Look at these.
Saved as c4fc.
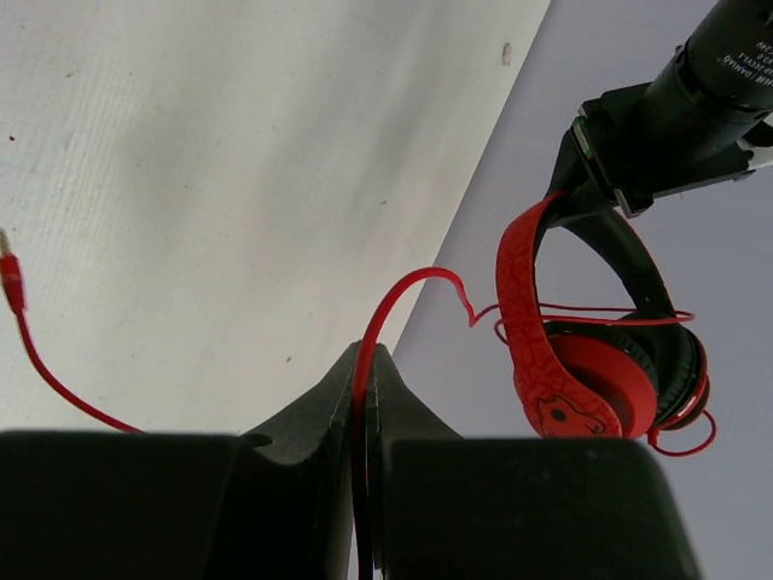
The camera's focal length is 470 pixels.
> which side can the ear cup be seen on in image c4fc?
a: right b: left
a
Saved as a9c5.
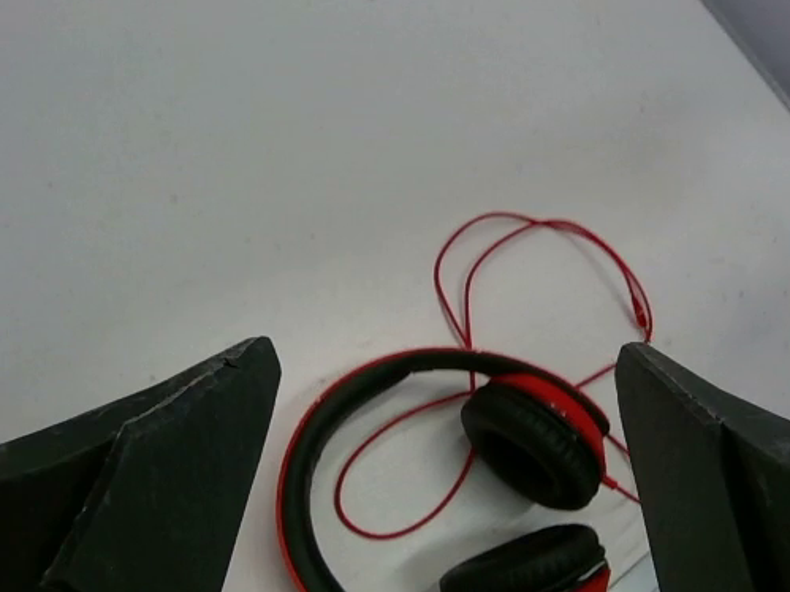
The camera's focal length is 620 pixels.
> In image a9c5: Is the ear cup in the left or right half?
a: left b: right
b
